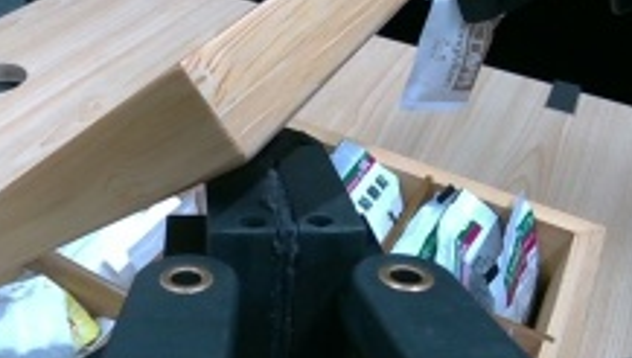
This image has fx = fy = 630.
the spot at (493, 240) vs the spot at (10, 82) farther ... The spot at (10, 82)
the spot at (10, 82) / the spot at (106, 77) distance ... 7.8cm
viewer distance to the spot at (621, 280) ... 38.8cm
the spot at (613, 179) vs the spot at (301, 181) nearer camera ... The spot at (301, 181)
